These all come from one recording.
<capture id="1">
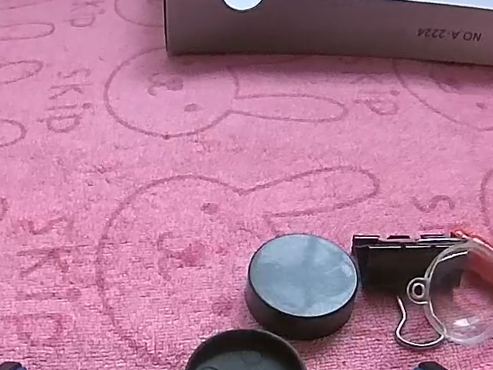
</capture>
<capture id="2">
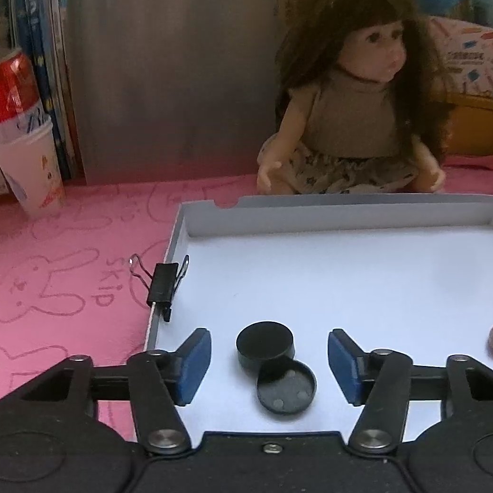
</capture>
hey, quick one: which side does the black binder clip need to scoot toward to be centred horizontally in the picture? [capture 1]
left
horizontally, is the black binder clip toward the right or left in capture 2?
left
